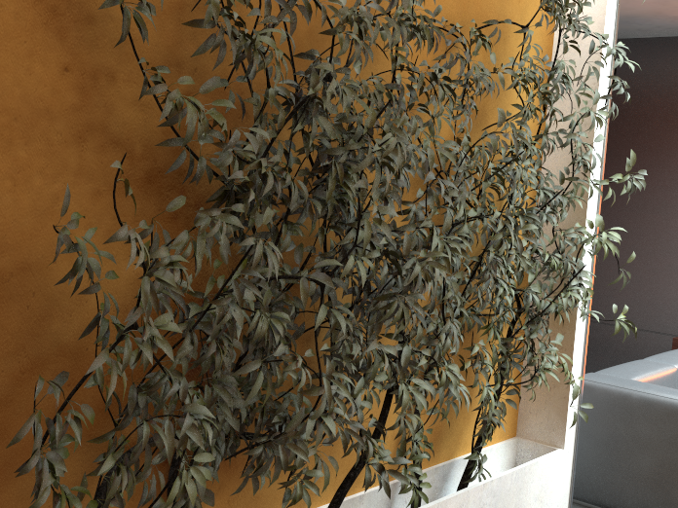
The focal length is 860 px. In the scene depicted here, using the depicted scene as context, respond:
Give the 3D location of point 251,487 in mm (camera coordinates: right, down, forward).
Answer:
(-281, 749, 2823)

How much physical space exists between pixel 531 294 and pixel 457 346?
75 cm

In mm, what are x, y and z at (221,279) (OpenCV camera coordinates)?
(-285, 62, 2103)

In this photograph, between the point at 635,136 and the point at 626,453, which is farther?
the point at 635,136

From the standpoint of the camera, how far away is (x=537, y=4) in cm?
397

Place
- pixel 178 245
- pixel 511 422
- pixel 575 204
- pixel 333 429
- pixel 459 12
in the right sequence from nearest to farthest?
pixel 178 245
pixel 333 429
pixel 459 12
pixel 575 204
pixel 511 422

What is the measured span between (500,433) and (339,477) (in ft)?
4.03

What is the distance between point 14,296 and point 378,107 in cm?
116

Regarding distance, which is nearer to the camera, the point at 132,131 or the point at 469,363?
the point at 132,131

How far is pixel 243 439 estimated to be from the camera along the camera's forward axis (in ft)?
8.65

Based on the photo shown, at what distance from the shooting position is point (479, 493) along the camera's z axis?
11.5 ft

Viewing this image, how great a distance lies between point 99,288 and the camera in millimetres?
1860

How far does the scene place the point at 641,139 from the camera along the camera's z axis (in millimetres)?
7072

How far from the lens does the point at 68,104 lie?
2.12 m

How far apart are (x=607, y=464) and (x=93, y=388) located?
3040 mm

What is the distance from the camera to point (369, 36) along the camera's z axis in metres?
2.77

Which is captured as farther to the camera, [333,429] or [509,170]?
[509,170]

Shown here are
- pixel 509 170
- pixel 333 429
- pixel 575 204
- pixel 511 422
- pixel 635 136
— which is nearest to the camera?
pixel 333 429

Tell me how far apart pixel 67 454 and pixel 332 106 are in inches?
45.8

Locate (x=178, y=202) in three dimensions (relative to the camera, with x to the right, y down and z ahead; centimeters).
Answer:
(-39, -12, 208)

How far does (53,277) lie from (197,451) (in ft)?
2.11

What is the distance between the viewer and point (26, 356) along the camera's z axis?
2124mm

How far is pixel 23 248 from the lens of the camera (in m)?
2.08
